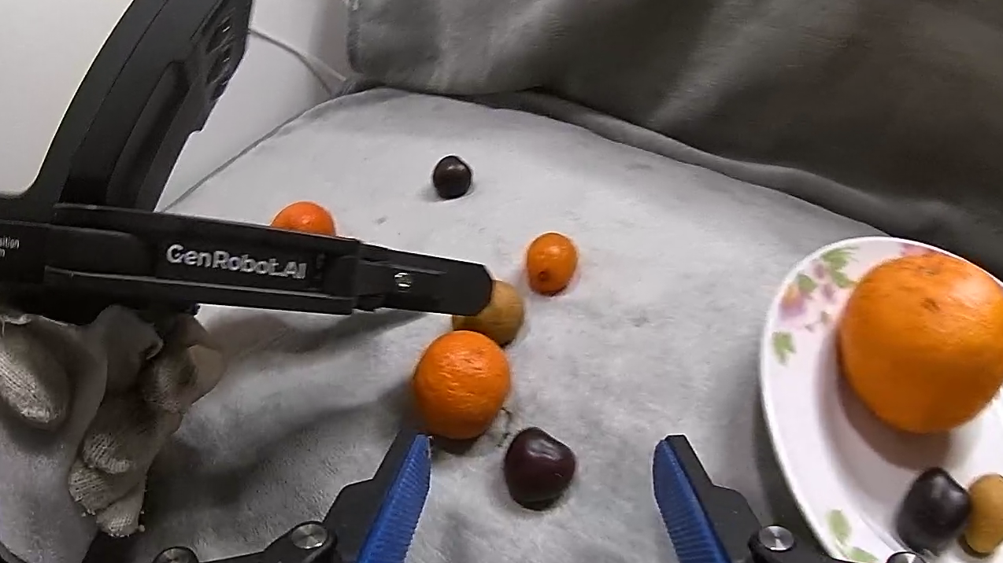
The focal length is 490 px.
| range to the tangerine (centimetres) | 15.1 |
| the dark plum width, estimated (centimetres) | 2.2 |
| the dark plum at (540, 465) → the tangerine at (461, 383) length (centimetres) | 3.6 |
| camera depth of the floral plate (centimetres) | 14.3 |
